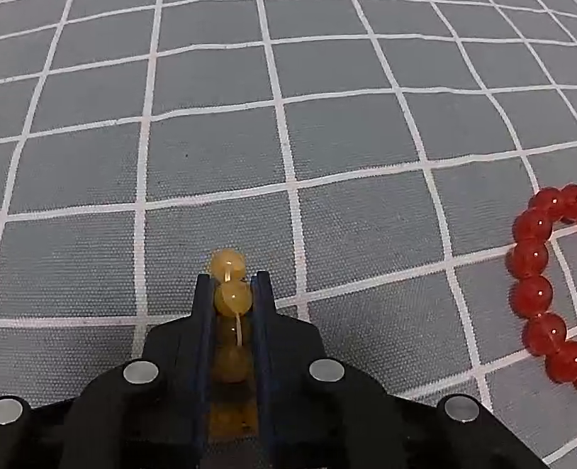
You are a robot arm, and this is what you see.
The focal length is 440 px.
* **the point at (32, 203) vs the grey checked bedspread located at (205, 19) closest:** The point at (32, 203).
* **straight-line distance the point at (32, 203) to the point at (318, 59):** 12.7 centimeters.
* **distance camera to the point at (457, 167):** 15.4 centimeters.
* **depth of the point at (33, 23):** 17.4 centimeters.
